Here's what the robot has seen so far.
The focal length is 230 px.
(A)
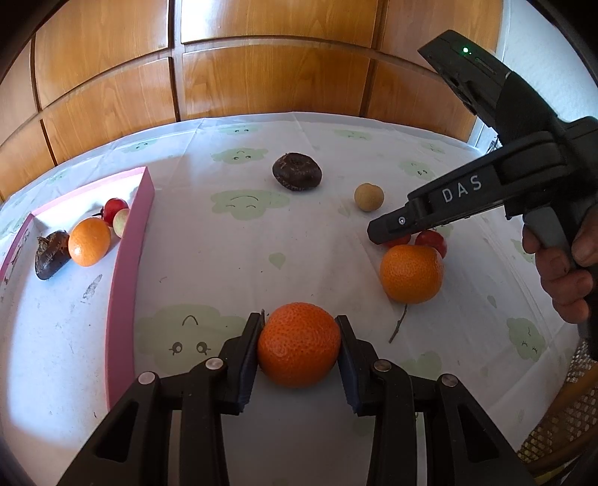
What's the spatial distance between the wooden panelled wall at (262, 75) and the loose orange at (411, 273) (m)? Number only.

0.427

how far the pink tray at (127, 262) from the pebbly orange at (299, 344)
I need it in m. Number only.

0.115

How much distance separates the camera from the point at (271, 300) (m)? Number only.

0.134

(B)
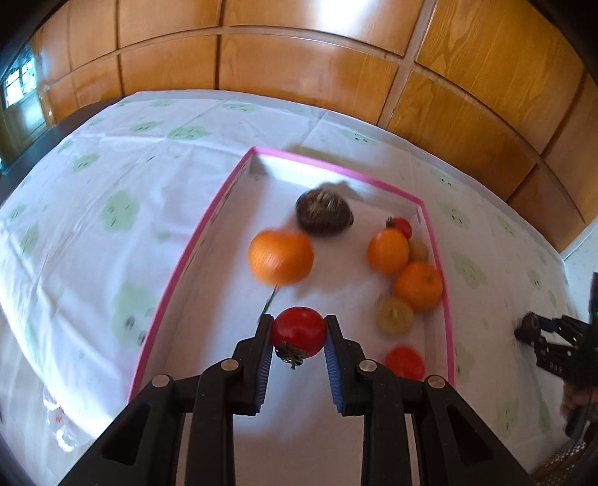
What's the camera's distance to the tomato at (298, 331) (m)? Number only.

0.101

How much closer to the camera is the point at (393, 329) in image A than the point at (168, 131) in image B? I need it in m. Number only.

0.133

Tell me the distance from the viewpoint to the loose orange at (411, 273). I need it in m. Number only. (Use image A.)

0.119

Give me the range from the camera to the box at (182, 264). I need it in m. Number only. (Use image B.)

0.126

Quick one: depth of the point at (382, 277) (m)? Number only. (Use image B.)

0.180

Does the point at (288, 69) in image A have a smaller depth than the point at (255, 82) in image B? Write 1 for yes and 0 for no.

1

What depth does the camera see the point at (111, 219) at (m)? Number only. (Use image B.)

0.168

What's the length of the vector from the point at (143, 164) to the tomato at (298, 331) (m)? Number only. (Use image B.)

0.265

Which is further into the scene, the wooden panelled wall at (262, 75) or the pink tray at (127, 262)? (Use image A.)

wooden panelled wall

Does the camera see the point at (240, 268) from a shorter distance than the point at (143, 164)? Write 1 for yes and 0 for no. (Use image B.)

1

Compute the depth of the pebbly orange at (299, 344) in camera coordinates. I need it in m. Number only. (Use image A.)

0.090

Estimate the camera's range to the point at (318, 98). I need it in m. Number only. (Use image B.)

0.381

